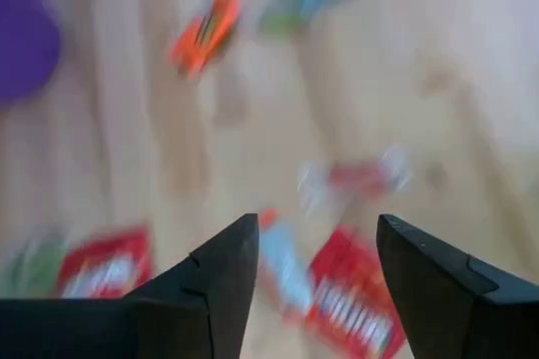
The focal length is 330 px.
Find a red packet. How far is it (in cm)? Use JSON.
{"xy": [108, 265], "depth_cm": 24.3}
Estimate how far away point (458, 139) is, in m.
0.251
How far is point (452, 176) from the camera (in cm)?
24.5
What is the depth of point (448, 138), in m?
0.252
